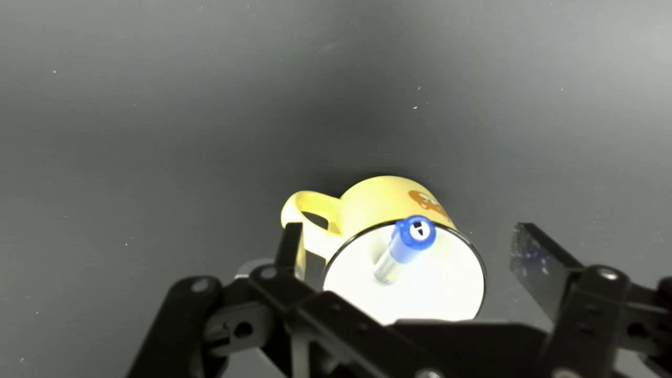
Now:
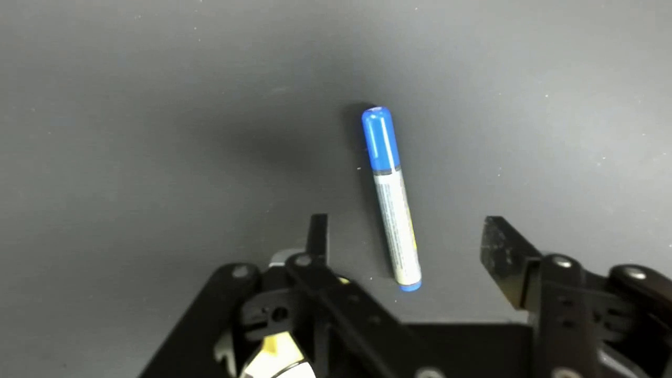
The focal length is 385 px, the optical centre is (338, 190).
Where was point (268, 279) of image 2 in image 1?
on the gripper
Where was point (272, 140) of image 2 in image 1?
[330, 95]
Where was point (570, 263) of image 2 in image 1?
on the gripper
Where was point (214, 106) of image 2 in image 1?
[275, 73]
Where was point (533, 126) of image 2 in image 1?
[593, 30]
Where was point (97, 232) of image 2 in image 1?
[199, 201]
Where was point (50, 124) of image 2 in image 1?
[148, 115]
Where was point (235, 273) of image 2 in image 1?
on the gripper
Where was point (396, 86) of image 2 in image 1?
[439, 19]
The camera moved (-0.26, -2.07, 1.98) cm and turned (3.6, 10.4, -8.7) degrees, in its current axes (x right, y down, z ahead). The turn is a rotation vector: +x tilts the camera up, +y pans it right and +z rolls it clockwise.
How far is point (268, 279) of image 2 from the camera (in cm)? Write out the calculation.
In image 1: it moves with the camera, so can't triangulate
Estimated depth ≈ 12.0 cm
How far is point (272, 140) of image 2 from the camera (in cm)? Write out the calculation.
In image 1: (330, 95)
Lens distortion: small
Without the rotation = (330, 95) rotated by (-3.6, -10.4, 8.7) degrees = (273, 113)
Parallax in y = 113 - 140 = -27 px
Pixels from centre = 113 - 190 = -77 px
Depth = (focal length * move down - pixels from centre * move ahead) / parallax = (385 * (-2.07) - (-77) * 1.98) / (-27) = (-796.95 - (-152.46)) / (-27) = -644.49 / (-27) = 23.9 cm
